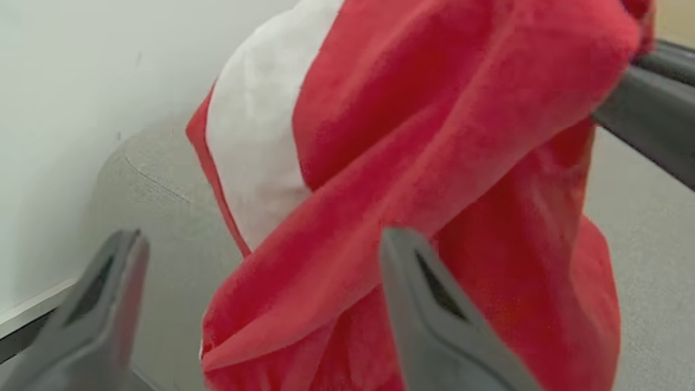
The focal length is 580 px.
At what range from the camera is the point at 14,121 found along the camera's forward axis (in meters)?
0.572

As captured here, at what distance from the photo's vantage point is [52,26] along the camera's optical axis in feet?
1.872

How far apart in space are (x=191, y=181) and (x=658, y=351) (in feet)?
1.253

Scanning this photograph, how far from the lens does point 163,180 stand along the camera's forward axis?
520mm

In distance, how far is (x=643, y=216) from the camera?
569 millimetres

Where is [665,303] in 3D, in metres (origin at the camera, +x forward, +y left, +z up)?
(0.472, -0.235, -0.081)

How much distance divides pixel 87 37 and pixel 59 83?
0.061m

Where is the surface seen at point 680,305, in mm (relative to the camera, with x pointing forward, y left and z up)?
(474, -246, -82)

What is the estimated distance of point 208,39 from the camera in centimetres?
79.2

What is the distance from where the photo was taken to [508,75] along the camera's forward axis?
0.452 ft

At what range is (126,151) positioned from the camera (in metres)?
0.560

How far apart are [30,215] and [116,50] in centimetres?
22.4

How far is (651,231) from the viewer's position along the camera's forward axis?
0.552 m

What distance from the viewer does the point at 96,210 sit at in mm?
534

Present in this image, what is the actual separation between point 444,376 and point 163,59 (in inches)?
28.67

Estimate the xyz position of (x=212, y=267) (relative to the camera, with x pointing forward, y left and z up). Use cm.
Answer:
(46.3, 11.0, -5.9)
